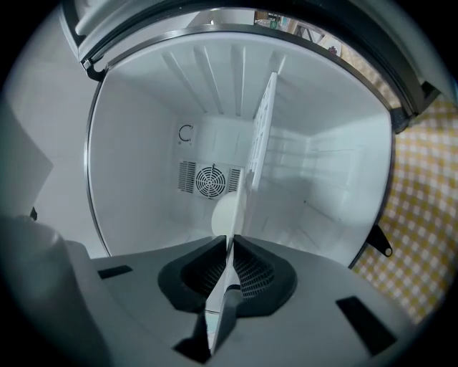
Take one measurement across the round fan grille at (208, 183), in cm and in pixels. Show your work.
True span ≈ 8.0 cm
Opposite edges: (200, 192), (221, 172)
Span in the image = sqrt((221 - 200)^2 + (192 - 172)^2) = 29 px
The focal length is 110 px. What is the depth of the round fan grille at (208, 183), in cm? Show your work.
Depth = focal length * true span / span in the image = 110 * 8.0 / 29 = 30.3 cm
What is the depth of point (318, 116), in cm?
14.1
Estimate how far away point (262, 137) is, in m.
0.110
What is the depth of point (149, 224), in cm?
24.2
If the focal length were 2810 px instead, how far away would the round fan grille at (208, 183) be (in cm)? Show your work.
Depth = focal length * true span / span in the image = 2810 * 8.0 / 29 = 775.2 cm
